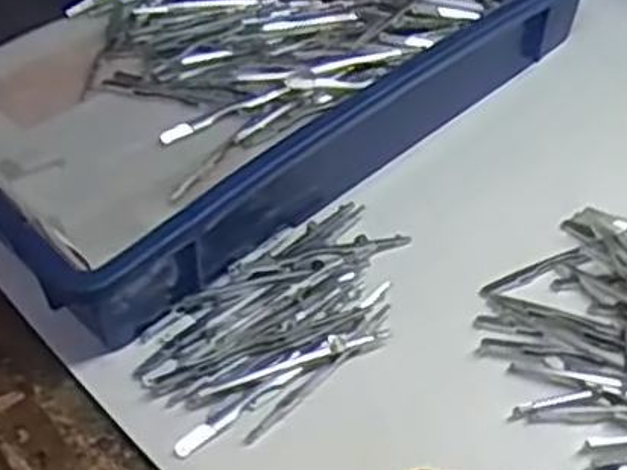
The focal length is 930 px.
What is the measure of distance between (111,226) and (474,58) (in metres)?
0.249

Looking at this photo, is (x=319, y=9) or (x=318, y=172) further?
(x=319, y=9)

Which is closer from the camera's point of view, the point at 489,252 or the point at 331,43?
the point at 489,252

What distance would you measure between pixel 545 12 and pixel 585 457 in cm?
30.0

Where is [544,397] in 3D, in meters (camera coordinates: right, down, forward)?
(0.117, 0.083, 0.468)

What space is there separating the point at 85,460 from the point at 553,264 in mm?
268

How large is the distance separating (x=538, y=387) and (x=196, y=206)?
0.195 m

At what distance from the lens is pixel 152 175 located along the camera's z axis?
59.1cm

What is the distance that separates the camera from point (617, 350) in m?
0.475

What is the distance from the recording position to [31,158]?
60.1 centimetres

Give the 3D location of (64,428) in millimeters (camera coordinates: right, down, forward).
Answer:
(-121, 94, 469)

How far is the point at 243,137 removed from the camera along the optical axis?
0.603m

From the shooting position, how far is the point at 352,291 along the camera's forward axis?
0.509 meters

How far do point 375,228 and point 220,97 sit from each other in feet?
0.519

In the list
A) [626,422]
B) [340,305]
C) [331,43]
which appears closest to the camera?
[626,422]

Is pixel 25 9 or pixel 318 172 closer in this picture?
pixel 318 172

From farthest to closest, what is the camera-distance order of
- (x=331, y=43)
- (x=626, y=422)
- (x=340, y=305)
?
(x=331, y=43)
(x=340, y=305)
(x=626, y=422)

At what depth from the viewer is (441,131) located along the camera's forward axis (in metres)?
0.617

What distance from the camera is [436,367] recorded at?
1.585 ft

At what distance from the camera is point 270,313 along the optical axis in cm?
50.0

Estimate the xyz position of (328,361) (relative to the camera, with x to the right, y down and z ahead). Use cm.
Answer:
(0.8, 6.5, 48.3)

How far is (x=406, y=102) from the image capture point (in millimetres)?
545

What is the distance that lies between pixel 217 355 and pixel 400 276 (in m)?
0.113
